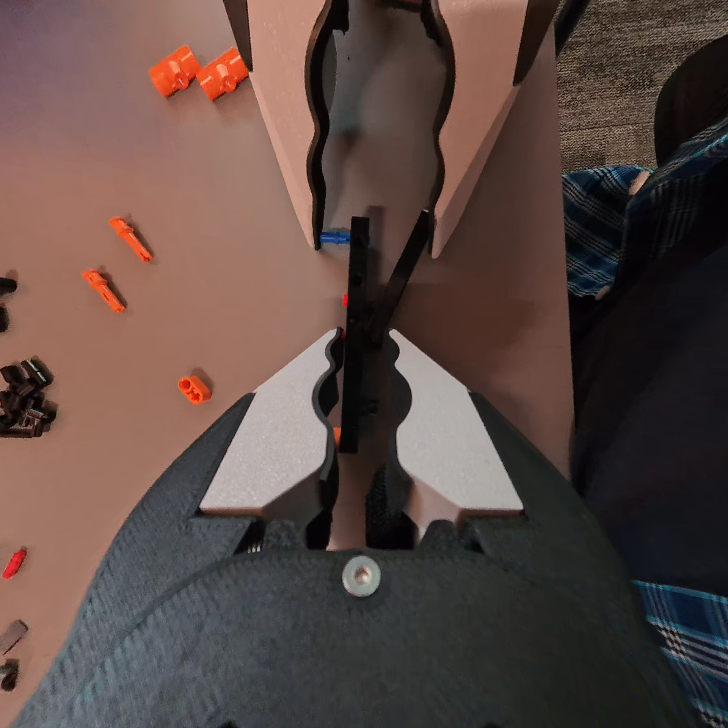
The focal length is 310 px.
Distance of the black beam assembly at (356, 334) from the lens? A rough figure will do. Answer in a sentence.
The distance between the lens and the black beam assembly at (356, 334) is 14 centimeters.
Camera-to-surface at (201, 22) range? A rough figure will do. Answer in a sentence.
From the viewpoint of this photo, the surface at (201, 22) is 16 centimeters away.
In this picture, how far from the camera is the surface at (345, 207)? A rough figure will do. Tell me briefly.
The depth of the surface at (345, 207) is 15 centimeters.
If you stretched a string from the surface at (499, 56) straight to the black beam assembly at (356, 334), how long would it be? A rough figure will do. Answer in a sentence.
From the surface at (499, 56) to the black beam assembly at (356, 334) it is 10 centimeters.
What distance separates the surface at (78, 135) from the surface at (143, 140)? A rough figure will do. Answer in a sentence.
The 3D distance between the surface at (78, 135) and the surface at (143, 140) comes to 4 centimeters.
